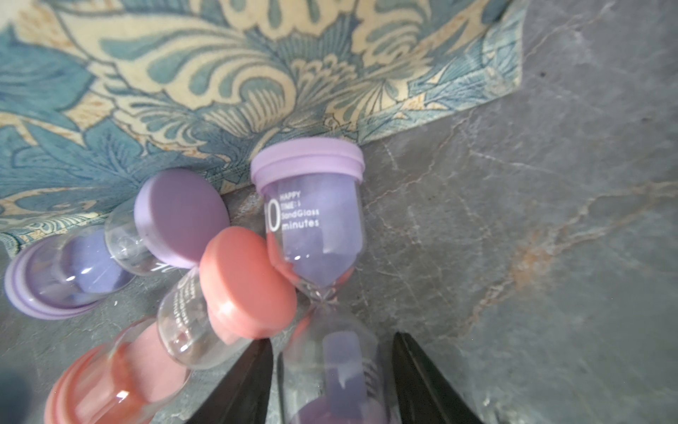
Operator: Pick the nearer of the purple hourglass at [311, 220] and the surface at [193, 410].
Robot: Of the purple hourglass at [311, 220] and the surface at [193, 410], nearest the camera position is the purple hourglass at [311, 220].
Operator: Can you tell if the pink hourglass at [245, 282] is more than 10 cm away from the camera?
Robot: No.
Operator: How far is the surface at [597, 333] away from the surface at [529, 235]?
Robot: The surface at [597, 333] and the surface at [529, 235] are 3.5 cm apart.
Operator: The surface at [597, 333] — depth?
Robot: The distance from the camera to the surface at [597, 333] is 7.9 cm.
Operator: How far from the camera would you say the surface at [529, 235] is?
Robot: The surface at [529, 235] lies at roughly 8.8 cm from the camera.
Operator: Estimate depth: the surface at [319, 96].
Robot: Looking through the camera, the surface at [319, 96] is about 8.0 cm away.
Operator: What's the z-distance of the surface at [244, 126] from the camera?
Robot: Along the camera's viewing axis, the surface at [244, 126] is 8.3 cm out.
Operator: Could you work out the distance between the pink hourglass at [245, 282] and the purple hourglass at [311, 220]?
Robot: Taking depth into account, the pink hourglass at [245, 282] and the purple hourglass at [311, 220] are 3.3 cm apart.
